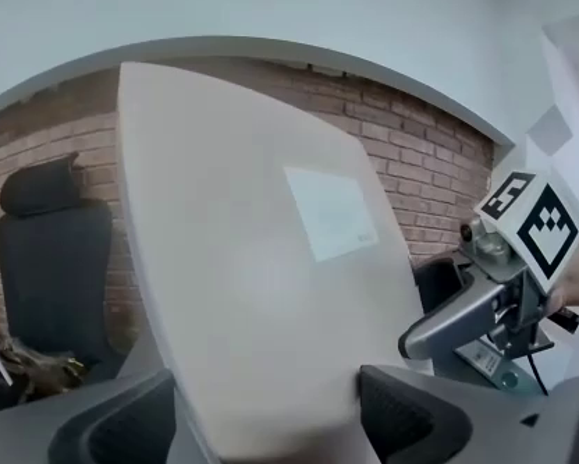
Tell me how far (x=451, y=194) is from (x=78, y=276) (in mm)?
1447

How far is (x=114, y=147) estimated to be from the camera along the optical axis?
0.542m

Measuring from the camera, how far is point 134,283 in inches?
24.38

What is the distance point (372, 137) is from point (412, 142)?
194 mm

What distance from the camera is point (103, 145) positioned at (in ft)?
1.730

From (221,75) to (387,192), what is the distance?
0.698 metres

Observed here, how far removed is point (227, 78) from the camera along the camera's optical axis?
0.588 m

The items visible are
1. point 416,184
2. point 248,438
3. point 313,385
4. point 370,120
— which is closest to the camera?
point 248,438

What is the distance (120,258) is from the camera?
0.595m

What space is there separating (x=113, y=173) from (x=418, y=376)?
82.7 cm

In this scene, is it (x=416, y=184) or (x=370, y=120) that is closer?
(x=370, y=120)

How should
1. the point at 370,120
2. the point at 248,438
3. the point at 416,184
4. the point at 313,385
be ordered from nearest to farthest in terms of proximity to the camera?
the point at 248,438 < the point at 313,385 < the point at 370,120 < the point at 416,184

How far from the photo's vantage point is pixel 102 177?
54.2cm

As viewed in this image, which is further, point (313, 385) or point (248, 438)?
point (313, 385)

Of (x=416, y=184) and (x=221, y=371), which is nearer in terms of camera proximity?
(x=221, y=371)

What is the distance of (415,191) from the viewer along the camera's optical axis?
2.661 feet

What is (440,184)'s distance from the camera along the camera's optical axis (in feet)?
2.751

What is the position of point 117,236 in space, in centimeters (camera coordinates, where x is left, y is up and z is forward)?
(57.8, 0.5, 58.3)

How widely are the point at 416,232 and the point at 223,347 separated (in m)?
0.973

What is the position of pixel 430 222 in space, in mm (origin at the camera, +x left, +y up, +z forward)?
(-624, 59, 857)

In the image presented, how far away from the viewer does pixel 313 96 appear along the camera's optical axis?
0.661 metres

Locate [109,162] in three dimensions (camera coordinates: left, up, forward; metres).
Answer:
(0.572, 0.250, 0.542)

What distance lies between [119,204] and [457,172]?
137.0 cm
